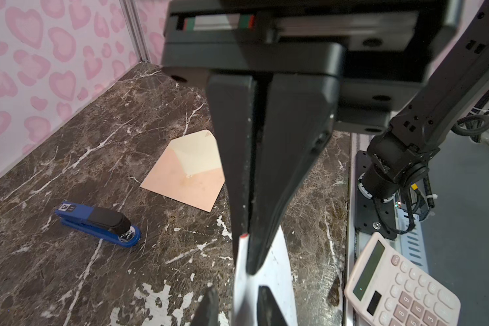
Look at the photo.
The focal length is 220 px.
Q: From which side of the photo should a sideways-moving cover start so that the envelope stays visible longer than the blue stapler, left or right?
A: left
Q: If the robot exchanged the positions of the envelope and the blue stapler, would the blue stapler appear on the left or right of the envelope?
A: right
